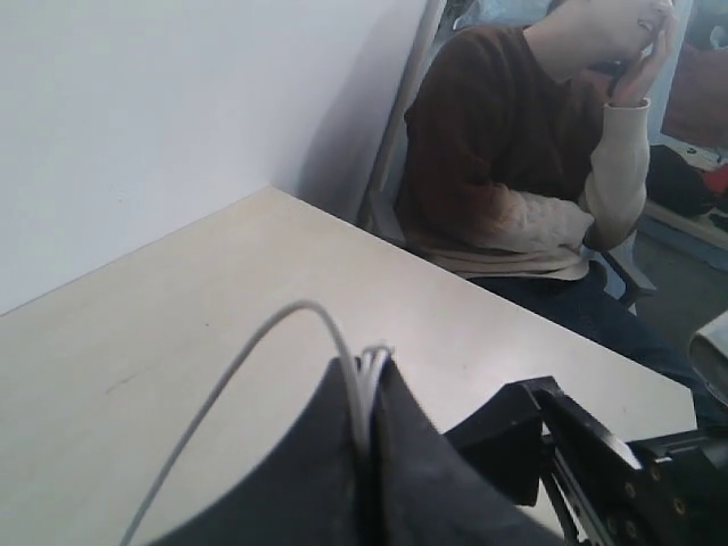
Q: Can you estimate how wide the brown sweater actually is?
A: It's about 41.9 cm across.
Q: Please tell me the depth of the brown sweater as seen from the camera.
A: That's 97.6 cm.
